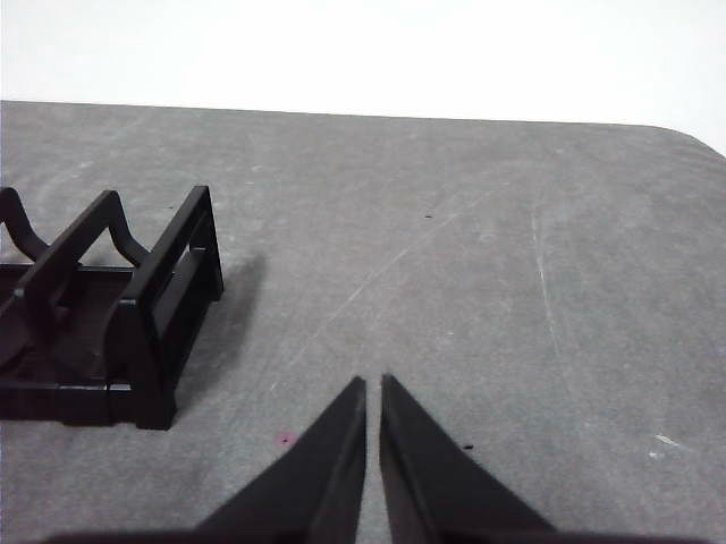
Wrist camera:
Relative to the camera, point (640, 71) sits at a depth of 0.67 metres.
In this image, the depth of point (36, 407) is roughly 0.25 metres.
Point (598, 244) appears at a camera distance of 0.43 metres.
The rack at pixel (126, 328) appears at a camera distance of 0.22 metres.
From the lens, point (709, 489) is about 0.24 metres away.
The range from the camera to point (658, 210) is 0.49 metres.
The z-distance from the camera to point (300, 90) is 0.68 metres.
